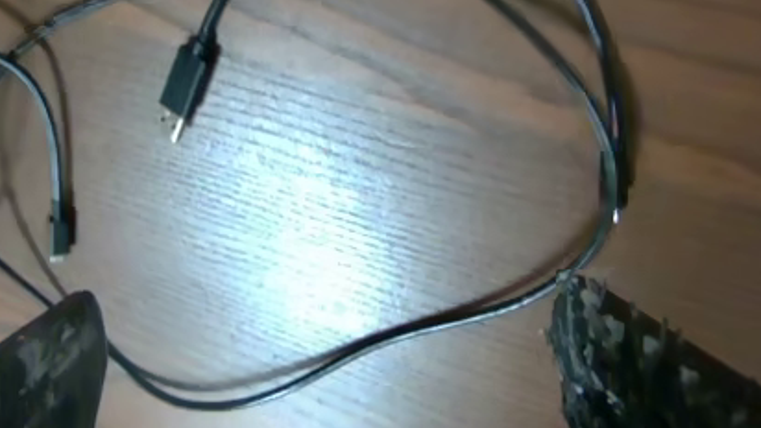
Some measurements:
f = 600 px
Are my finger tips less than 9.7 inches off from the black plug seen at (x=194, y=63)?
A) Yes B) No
A)

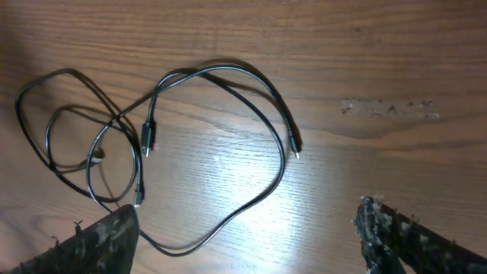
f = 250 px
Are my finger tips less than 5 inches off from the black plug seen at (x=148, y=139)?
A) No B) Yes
A)

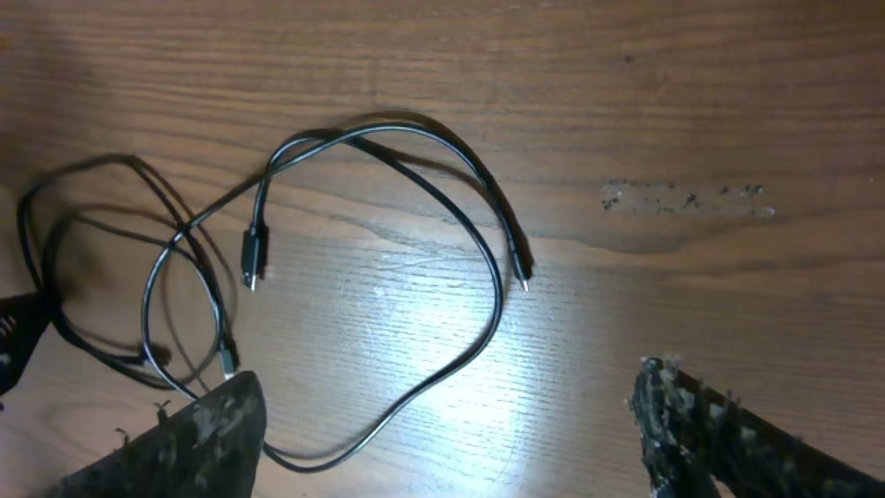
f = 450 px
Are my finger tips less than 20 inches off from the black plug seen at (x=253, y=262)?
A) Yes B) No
A)

